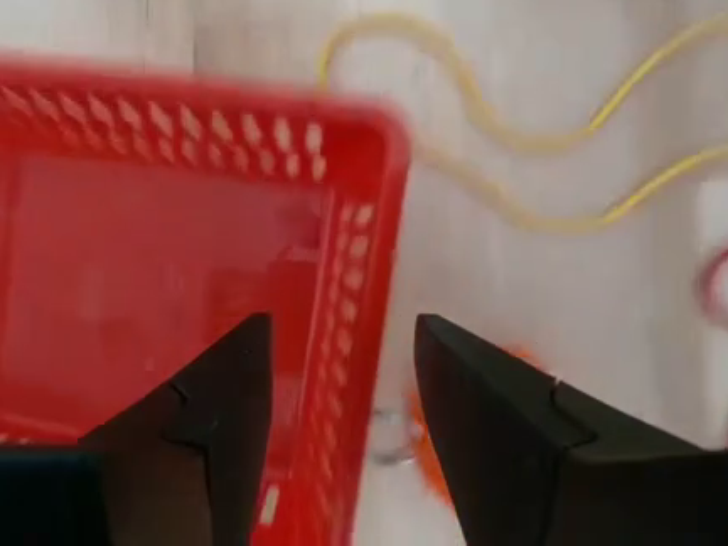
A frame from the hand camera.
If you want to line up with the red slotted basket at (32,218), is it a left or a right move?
left

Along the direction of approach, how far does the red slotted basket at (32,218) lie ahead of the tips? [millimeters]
65

